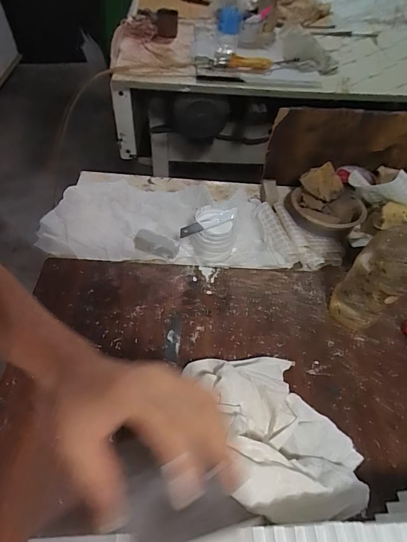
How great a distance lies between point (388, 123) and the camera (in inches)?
25.79

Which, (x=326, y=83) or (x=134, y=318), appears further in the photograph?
(x=326, y=83)

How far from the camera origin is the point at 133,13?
189.1cm

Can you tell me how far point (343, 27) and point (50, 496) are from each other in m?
2.446

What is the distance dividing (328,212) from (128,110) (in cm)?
84.9

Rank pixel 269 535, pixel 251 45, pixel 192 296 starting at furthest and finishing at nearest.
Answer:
pixel 251 45
pixel 192 296
pixel 269 535

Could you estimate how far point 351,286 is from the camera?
1.473ft

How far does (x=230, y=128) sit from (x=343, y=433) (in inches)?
68.10

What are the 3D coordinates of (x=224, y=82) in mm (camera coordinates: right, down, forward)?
(71, -631, 1163)

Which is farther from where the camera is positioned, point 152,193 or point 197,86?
point 197,86

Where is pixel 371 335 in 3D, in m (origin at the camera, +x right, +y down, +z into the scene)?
(0.239, 0.092, 0.497)

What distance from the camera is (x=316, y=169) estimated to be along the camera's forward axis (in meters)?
0.634

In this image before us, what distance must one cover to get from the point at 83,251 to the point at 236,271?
0.845 feet

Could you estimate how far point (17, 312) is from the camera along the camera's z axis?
0.315 meters

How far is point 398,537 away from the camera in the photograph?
0.261 metres

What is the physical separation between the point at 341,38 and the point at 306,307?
2.152 m

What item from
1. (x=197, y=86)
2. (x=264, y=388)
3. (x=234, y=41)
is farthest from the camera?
(x=234, y=41)

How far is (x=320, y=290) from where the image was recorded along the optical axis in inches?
21.35

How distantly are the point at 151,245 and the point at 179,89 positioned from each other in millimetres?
798

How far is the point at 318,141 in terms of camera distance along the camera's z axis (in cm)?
68.9

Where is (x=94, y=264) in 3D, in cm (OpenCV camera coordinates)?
(-17.3, -1.0, 55.6)

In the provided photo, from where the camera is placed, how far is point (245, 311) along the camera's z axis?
0.512m

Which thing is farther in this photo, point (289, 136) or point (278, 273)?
point (289, 136)
